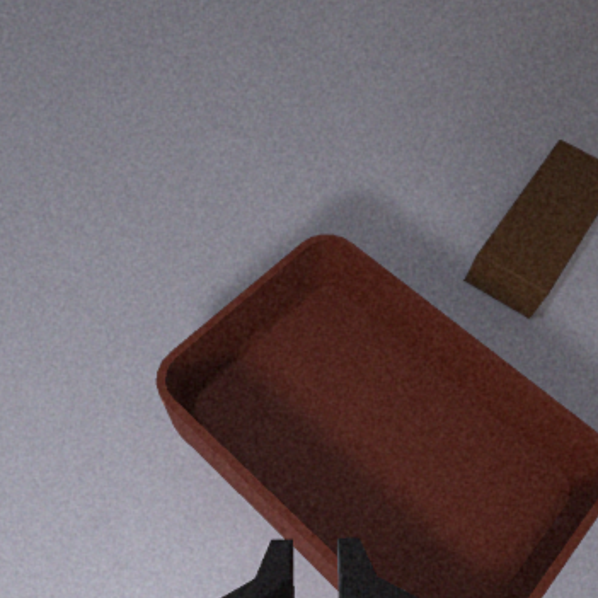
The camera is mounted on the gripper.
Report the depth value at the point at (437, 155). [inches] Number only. 19
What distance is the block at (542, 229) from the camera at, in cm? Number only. 40
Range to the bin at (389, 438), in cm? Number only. 35
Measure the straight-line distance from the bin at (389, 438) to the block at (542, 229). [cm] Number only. 18
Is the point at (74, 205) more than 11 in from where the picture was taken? yes
